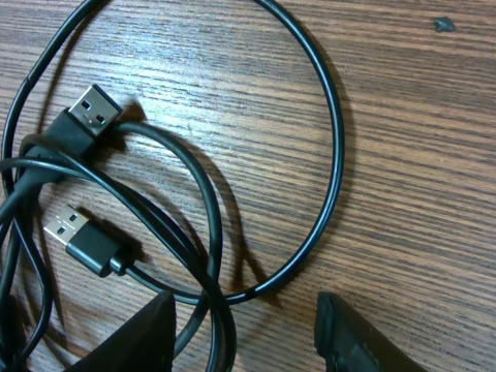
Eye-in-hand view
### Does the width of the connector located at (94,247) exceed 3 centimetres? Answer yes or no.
No

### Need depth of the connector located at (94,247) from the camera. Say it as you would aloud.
Eleven centimetres

